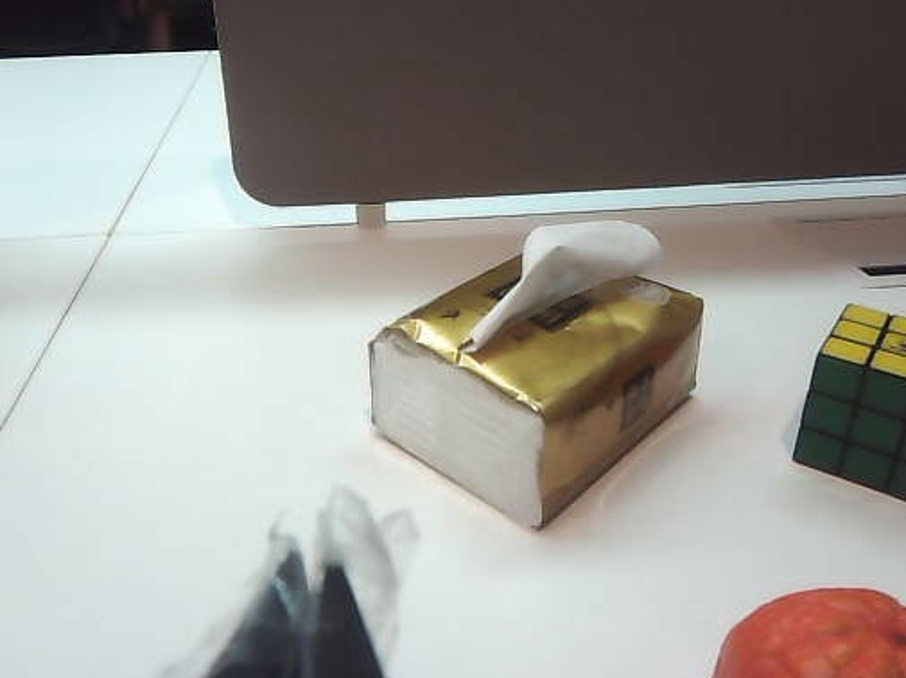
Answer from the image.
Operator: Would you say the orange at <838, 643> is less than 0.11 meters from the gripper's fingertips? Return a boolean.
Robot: false
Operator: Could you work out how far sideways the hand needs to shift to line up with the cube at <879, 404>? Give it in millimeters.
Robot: right: 211
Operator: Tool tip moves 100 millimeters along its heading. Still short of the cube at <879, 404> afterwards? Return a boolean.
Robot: true
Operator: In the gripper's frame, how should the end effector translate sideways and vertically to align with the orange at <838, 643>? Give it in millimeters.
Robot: right: 120, then down: 102
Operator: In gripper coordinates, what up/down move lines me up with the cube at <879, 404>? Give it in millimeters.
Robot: down: 137
